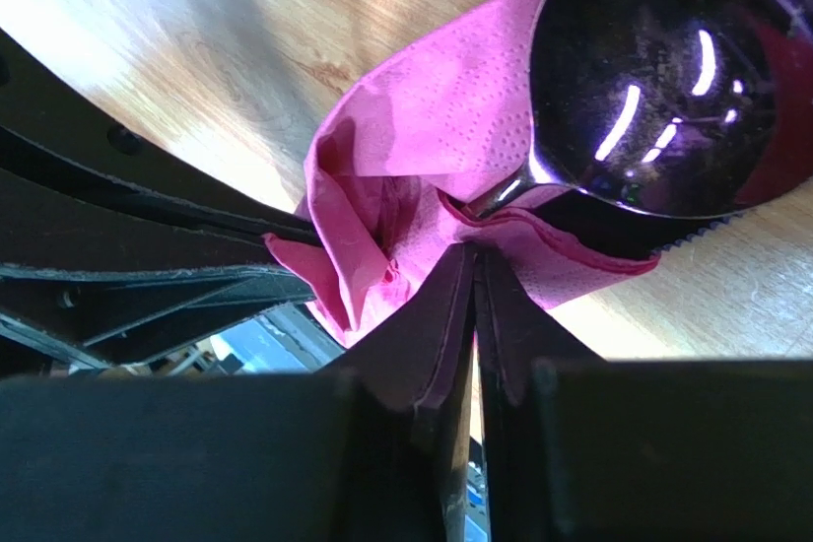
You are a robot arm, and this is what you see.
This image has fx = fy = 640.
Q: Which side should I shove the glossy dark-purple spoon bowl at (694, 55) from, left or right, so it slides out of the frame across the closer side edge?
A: Left.
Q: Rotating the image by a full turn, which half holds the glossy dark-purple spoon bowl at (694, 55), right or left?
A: Right.
